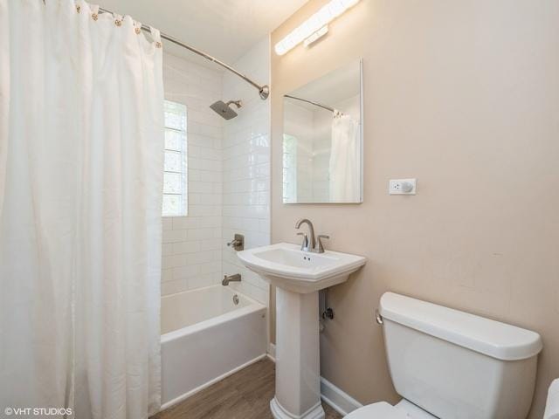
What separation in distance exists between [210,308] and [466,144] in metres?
2.27

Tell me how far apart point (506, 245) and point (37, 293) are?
1821 mm

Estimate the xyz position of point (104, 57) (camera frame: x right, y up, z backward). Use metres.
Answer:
(-0.85, 0.74, -1.15)

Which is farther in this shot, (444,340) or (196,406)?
(196,406)

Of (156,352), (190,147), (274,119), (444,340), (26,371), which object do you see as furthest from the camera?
(190,147)

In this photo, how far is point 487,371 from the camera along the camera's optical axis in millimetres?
711

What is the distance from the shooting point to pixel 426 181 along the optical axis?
3.30 feet

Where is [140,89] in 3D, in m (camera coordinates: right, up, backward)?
(-0.71, 0.61, -1.19)

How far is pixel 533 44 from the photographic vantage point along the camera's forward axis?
78 cm

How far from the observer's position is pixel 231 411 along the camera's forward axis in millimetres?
1339

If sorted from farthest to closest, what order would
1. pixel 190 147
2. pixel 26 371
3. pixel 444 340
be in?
pixel 190 147 → pixel 26 371 → pixel 444 340

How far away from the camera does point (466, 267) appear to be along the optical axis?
91cm

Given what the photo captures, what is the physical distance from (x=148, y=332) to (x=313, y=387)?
0.94 m

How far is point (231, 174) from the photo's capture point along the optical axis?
87.0 inches

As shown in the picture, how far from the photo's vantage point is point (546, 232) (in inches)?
29.8

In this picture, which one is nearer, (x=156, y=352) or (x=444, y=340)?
(x=444, y=340)

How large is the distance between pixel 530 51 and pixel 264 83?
148 cm

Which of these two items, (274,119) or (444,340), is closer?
(444,340)

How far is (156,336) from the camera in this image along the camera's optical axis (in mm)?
1289

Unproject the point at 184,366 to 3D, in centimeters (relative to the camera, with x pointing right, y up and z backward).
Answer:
(-57, -95, -142)

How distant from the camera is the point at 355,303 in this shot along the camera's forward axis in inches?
50.2

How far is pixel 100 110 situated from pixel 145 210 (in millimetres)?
516

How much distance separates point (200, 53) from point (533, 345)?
2.03m
